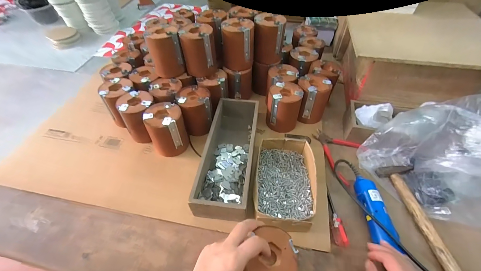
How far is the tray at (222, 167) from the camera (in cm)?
48.2
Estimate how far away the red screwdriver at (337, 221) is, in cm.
41.5
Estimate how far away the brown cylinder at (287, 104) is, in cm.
54.2
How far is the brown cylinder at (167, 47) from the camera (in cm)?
54.0
